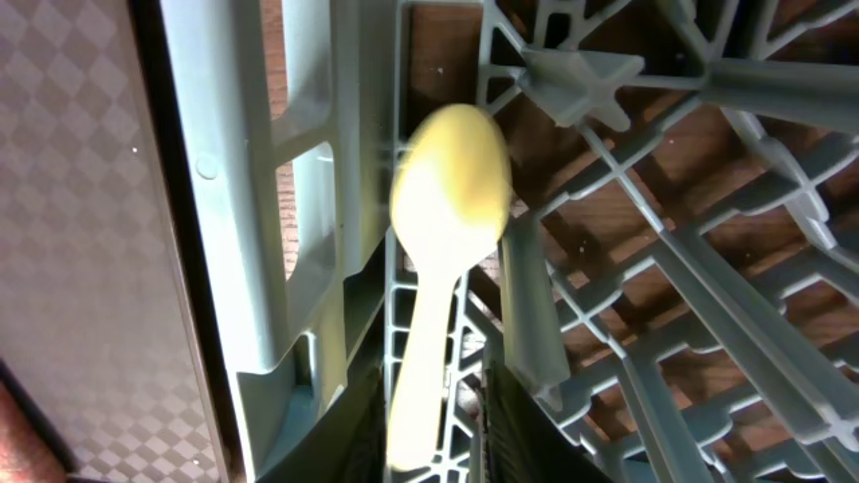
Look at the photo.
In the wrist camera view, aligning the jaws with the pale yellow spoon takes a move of 7 mm to the right and 36 mm up.
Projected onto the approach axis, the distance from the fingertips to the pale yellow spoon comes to 44 mm.
